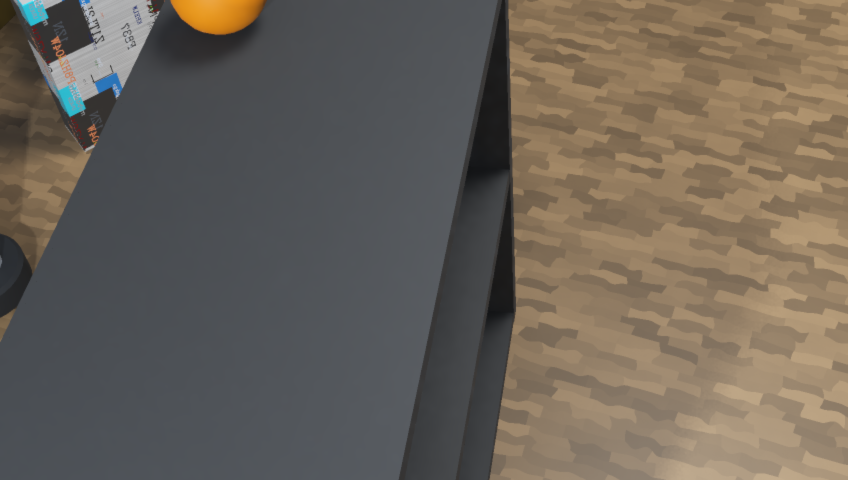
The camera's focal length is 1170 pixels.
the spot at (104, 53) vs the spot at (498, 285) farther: The spot at (104, 53).
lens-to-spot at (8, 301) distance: 115.0cm.
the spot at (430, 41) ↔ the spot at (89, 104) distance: 62.6cm.
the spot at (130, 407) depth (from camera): 59.3cm.
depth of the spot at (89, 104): 126.3cm.
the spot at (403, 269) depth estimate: 63.7cm.
